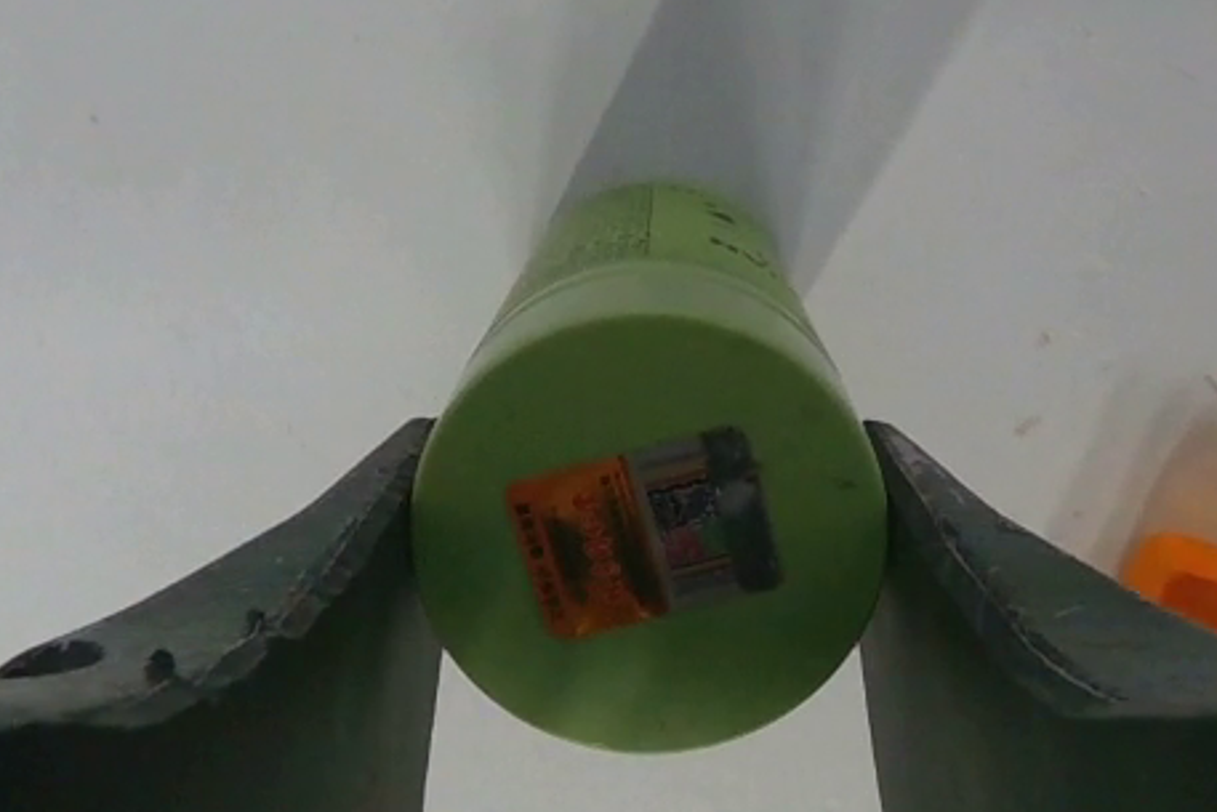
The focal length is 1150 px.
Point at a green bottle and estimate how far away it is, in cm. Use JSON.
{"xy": [645, 480], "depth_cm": 11.7}
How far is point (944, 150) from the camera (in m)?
0.214
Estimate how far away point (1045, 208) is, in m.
0.216
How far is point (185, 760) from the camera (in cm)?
6.3
